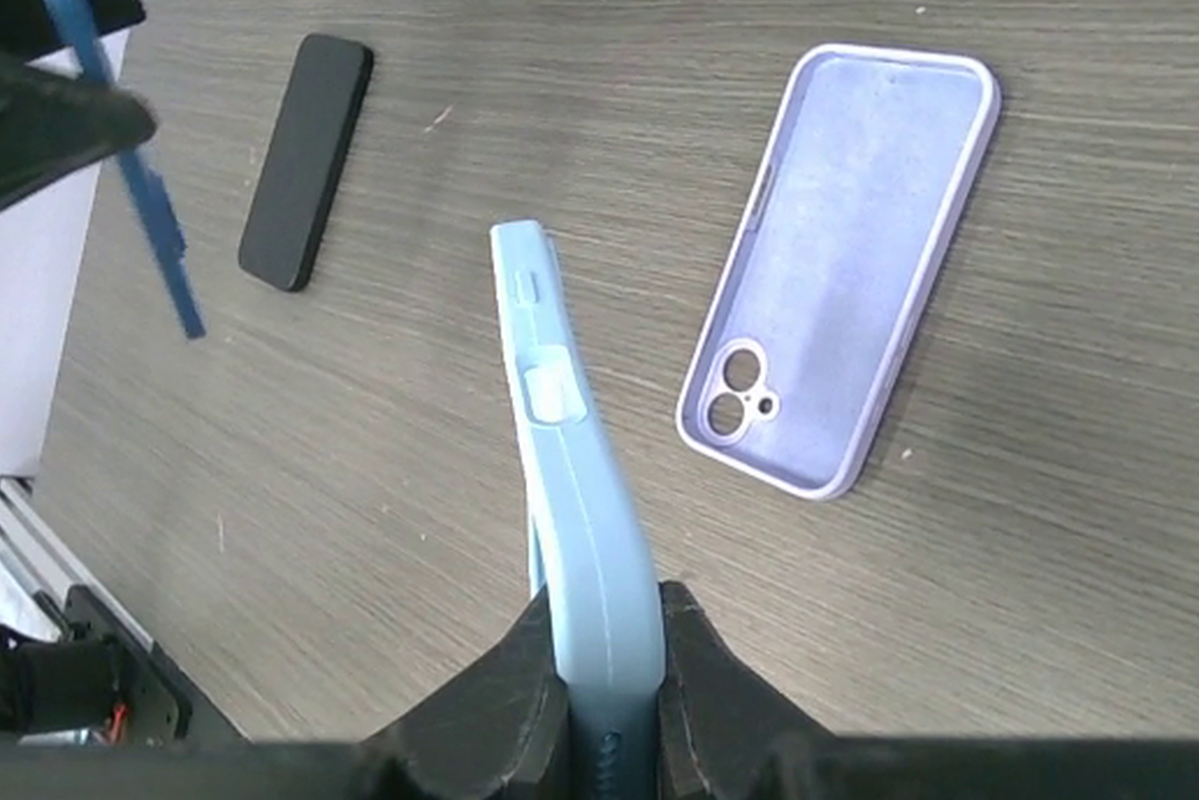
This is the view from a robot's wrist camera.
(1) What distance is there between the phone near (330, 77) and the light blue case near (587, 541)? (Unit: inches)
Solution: 20.0 in
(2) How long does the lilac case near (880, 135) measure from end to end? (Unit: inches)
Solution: 6.0 in
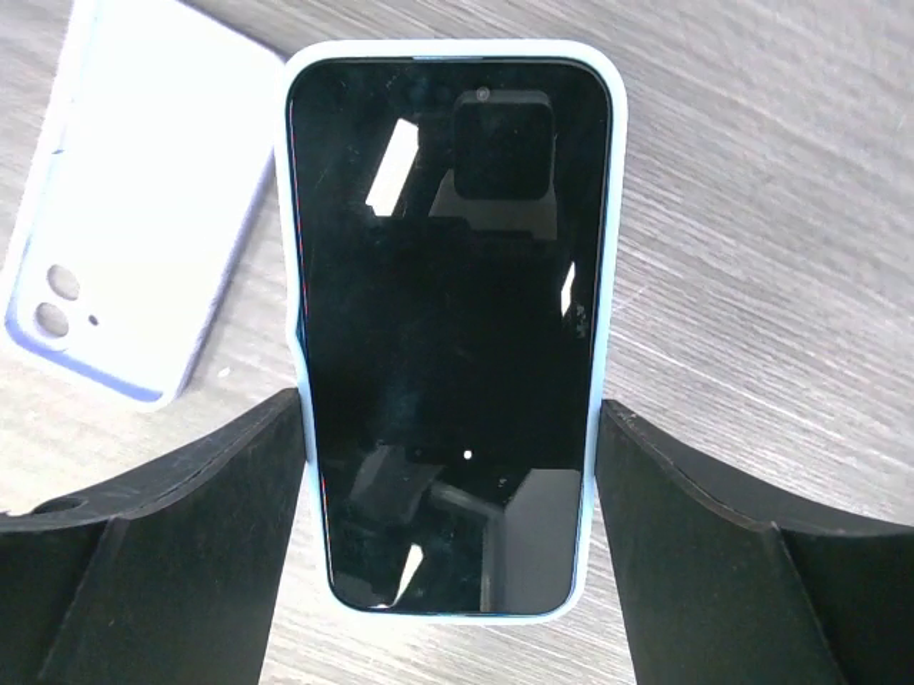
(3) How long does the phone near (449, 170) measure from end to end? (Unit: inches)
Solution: 5.8 in
